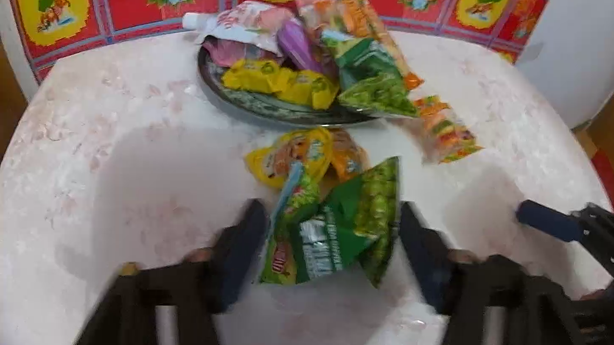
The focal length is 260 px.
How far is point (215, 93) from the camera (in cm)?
14.9
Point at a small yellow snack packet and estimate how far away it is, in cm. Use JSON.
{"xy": [309, 147], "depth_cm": 13.2}
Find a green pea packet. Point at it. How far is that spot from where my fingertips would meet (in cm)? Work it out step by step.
Where the fingertips would meet: at (328, 203), depth ≈ 13.1 cm
Green pea packet: at (350, 227), depth ≈ 9.5 cm
Ahead = object depth - fingertip depth = 9.5 - 13.1 = -3.6 cm
Right of the fingertips ≈ 0.9 cm
Down from the fingertips ≈ 0.0 cm
Total distance = sqrt(ahead^2 + right^2 + down^2) = sqrt((-3.6)^2 + 0.9^2 + 0.0^2) = 3.7 cm
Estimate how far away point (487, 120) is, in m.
0.219
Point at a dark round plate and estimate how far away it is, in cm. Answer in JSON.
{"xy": [267, 107], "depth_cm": 16.6}
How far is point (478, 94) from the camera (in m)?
0.247
